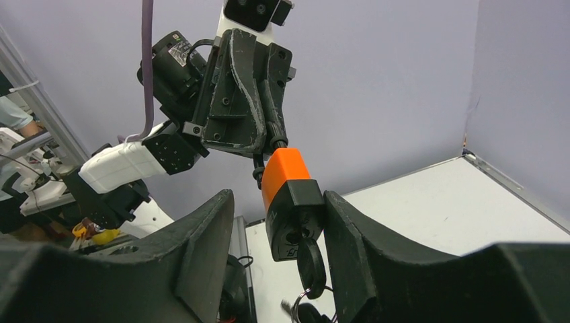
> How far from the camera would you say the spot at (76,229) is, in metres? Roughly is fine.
approximately 1.01 metres
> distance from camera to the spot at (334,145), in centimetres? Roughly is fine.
approximately 84 centimetres
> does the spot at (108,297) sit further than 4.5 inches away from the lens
no
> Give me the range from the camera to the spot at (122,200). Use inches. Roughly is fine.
approximately 19 inches
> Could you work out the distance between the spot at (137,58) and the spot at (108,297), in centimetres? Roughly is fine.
approximately 67 centimetres
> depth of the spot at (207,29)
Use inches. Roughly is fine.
approximately 24 inches
